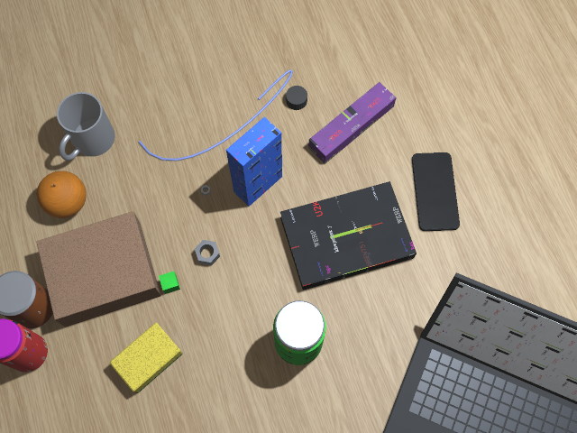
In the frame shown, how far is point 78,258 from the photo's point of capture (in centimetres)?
123.9

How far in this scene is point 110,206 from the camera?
133.8 cm

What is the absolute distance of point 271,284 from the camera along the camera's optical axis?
128.9 cm

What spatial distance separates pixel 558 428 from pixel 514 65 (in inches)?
27.01

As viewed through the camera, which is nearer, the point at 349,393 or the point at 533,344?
the point at 533,344

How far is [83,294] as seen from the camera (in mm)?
1218

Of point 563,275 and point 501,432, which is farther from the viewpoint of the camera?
point 563,275

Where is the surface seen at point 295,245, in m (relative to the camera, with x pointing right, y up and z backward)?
(0.012, -0.051, -1.281)

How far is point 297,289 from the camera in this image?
1.29 meters

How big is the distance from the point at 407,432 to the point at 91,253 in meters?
0.60

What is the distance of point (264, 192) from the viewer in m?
1.35

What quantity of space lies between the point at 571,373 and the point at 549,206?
32.5 cm

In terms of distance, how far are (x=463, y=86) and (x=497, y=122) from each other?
0.317 ft

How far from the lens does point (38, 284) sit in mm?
1206

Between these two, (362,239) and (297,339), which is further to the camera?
(362,239)

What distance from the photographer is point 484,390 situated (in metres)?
1.21

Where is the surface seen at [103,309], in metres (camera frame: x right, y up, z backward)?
(-0.313, -0.158, -1.242)
